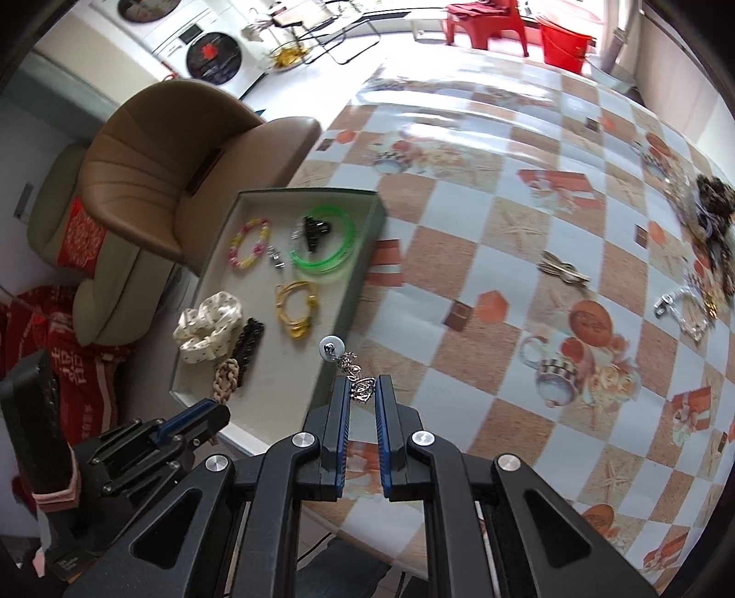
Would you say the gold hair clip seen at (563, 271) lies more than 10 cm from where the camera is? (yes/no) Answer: yes
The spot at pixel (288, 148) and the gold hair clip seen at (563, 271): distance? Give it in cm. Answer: 61.0 cm
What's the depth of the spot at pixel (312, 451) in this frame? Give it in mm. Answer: 74 mm
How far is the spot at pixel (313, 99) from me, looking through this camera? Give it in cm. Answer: 128.1 cm
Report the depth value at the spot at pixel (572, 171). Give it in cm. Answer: 22.6 cm
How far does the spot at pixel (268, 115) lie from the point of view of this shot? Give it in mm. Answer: 1394 mm
